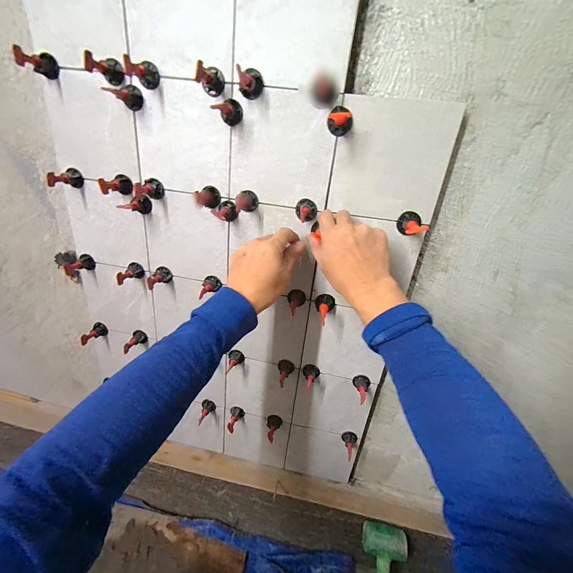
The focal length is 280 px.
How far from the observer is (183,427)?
0.67 meters

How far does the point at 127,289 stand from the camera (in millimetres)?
536

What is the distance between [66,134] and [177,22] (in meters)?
0.25

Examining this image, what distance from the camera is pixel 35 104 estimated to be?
44.5 cm

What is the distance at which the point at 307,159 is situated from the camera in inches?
15.46

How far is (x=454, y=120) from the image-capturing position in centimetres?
34.4

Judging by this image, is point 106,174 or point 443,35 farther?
point 106,174

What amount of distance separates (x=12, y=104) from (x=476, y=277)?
804 mm

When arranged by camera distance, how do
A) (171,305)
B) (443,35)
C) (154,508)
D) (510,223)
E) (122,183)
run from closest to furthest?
(443,35)
(510,223)
(122,183)
(171,305)
(154,508)

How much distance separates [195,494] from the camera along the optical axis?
80.4cm

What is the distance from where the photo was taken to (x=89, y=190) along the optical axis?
0.47 metres

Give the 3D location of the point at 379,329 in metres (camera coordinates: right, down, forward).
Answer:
(0.101, 0.047, 0.299)

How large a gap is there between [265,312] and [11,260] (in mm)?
559

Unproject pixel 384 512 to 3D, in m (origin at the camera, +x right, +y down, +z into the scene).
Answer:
(0.230, 0.529, 0.647)

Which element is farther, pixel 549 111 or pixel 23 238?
pixel 23 238

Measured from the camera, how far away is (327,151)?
384 millimetres

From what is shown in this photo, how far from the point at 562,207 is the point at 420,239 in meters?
0.19

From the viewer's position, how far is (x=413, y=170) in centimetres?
37.9

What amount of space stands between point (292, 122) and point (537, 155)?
0.33m

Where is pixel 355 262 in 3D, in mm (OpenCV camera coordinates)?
(85, -30, 338)

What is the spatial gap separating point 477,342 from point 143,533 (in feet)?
3.40

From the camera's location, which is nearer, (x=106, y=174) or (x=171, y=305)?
(x=106, y=174)

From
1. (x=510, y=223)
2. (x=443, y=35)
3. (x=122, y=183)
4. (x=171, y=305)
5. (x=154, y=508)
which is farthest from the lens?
(x=154, y=508)
